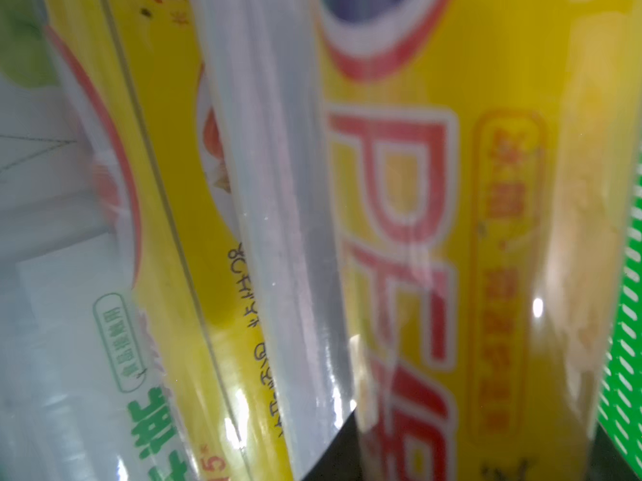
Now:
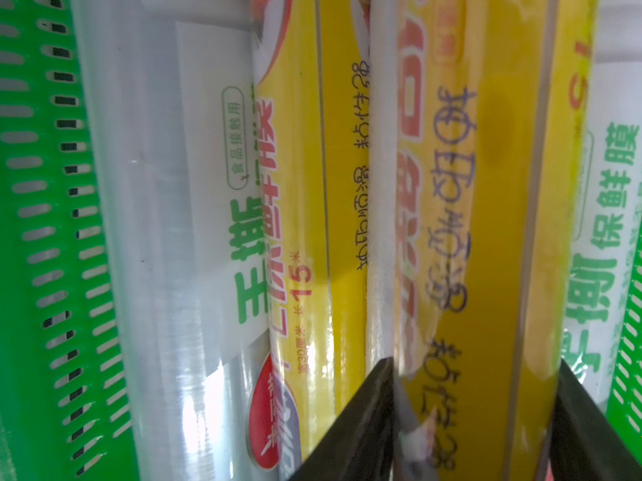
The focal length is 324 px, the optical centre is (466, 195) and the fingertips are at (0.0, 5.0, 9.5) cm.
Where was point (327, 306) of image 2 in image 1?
out of view
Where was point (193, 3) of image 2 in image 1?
[38, 237]
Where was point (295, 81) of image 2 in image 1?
[163, 292]
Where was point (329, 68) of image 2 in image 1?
[198, 266]
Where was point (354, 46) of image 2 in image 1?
[227, 234]
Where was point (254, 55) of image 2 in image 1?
[120, 264]
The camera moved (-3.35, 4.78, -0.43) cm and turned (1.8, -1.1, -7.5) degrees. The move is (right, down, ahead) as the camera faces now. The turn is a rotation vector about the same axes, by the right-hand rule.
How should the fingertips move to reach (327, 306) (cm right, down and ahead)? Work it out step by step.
In image 1: out of view, so can't triangulate
Depth by eye ≈ 10.9 cm
Right of the camera ≈ -4.7 cm
Down from the camera ≈ 3.5 cm
Offset = (right, down, depth) − fingertips = (-4.7, 3.5, 10.9) − (0.0, 5.0, 9.5) = (-4.7, -1.5, 1.4) cm
Would the fingertips close on that exact spot? no
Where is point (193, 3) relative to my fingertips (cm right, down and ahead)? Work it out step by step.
In image 1: (38, 237)
Lens distortion: small
With the camera's turn undone = (38, 237) rotated by (-1.8, 1.1, 7.5) degrees = (51, 192)
Shift in y = 192 − 3 = 189 px
Pixels from centre = 192 − 195 = -3 px
Depth = (focal length × move down − pixels from centre × move ahead) / shift = (324 × 4.78 − (-3) × (-0.43)) / 189 = (1548.72 − 1.29) / 189 = 1547.43 / 189 = 8.2 cm
Right of the camera ≈ -7.0 cm
Down from the camera ≈ -4.6 cm
Offset = (right, down, depth) − fingertips = (-7.0, -4.6, 8.2) − (0.0, 5.0, 9.5) = (-7.0, -9.6, -1.3) cm
Would the fingertips close on that exact spot? no
